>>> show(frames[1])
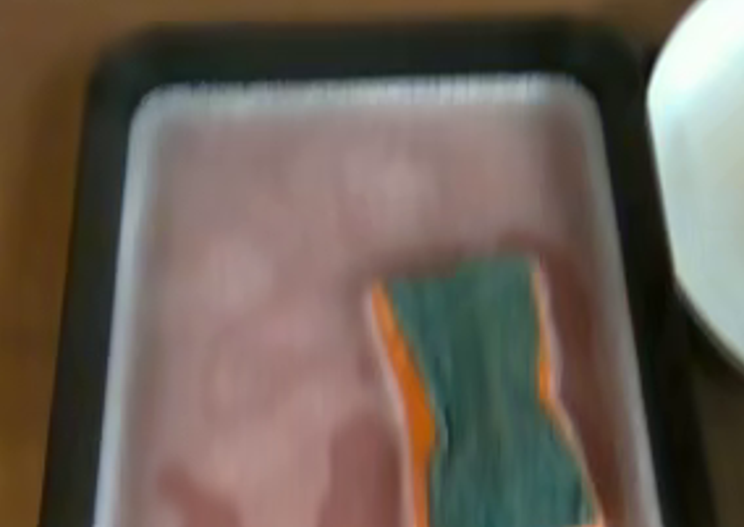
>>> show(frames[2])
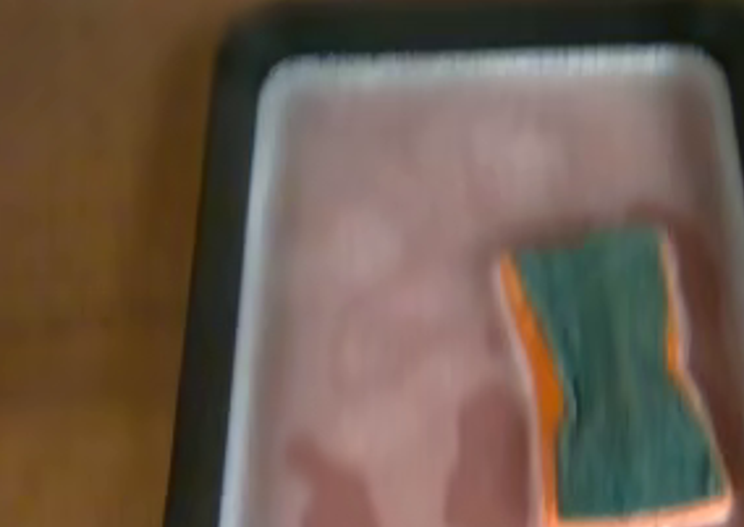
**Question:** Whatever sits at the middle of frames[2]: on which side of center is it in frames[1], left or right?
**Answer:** left

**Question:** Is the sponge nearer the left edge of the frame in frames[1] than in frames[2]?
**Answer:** yes

